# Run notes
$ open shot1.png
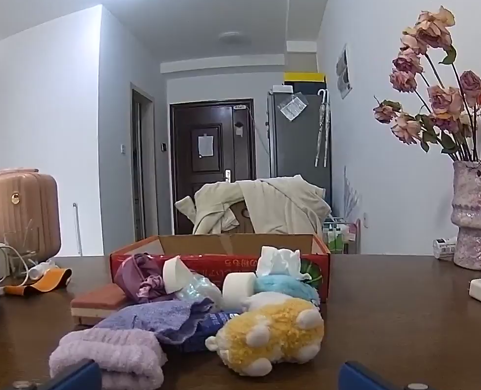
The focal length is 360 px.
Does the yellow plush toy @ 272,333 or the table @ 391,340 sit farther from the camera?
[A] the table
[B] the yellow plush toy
[A] the table
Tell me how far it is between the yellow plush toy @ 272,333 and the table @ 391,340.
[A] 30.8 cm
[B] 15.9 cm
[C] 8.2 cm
[B] 15.9 cm
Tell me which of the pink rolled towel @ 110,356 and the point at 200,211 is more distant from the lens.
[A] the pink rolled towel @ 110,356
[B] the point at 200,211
[B] the point at 200,211
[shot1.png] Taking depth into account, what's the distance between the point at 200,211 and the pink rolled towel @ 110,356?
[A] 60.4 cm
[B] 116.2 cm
[B] 116.2 cm
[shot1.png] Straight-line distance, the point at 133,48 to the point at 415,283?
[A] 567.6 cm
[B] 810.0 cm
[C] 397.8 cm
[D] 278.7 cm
[C] 397.8 cm
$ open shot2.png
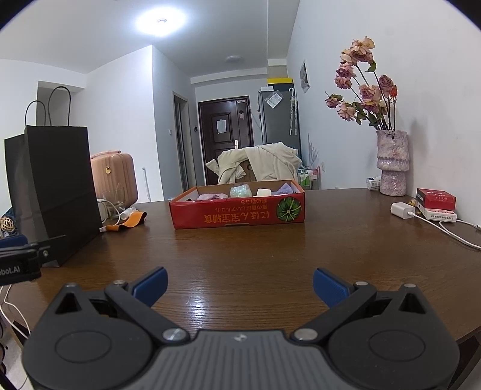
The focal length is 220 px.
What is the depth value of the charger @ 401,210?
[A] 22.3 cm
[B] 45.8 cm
[B] 45.8 cm
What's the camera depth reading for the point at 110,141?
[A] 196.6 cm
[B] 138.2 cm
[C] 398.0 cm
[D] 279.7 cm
[D] 279.7 cm
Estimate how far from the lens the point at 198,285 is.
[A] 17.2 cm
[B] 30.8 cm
[B] 30.8 cm
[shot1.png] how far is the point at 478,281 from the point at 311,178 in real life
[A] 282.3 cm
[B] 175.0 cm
[A] 282.3 cm
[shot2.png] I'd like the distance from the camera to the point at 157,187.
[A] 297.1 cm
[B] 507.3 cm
[A] 297.1 cm
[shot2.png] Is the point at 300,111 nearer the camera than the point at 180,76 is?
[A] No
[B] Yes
[B] Yes
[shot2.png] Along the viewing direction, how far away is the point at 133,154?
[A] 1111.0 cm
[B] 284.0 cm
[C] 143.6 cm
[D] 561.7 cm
[B] 284.0 cm
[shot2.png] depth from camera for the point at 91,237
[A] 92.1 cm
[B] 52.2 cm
[B] 52.2 cm
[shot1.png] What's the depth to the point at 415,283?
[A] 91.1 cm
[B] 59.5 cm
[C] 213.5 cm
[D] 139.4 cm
[B] 59.5 cm
